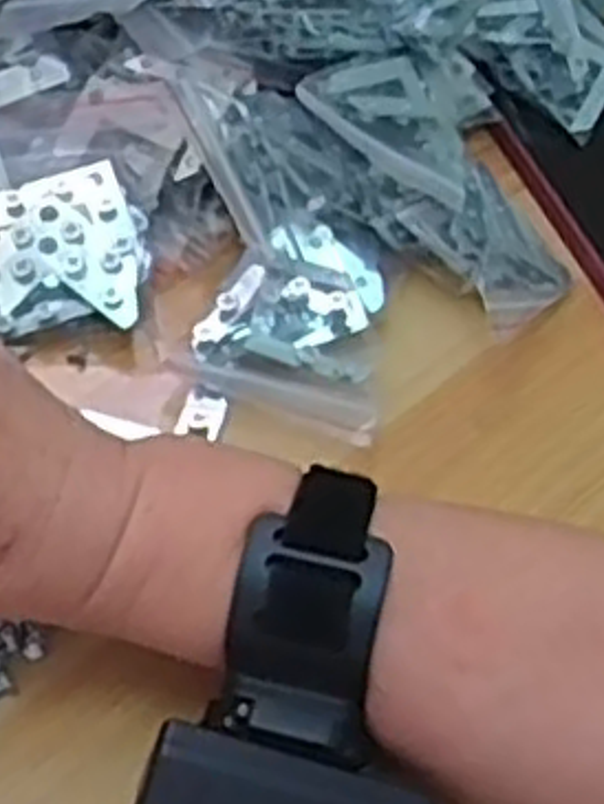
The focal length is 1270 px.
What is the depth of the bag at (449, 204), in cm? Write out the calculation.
Edge pixels: (351, 59), (554, 303)
Actual size ≈ 11.3 cm
Size in pixels = sqrt((554 - 351)^2 + (303 - 59)^2) = 317 px
Depth = focal length * actual size / size in pixels = 1270 * 11.3 / 317 = 45.3 cm
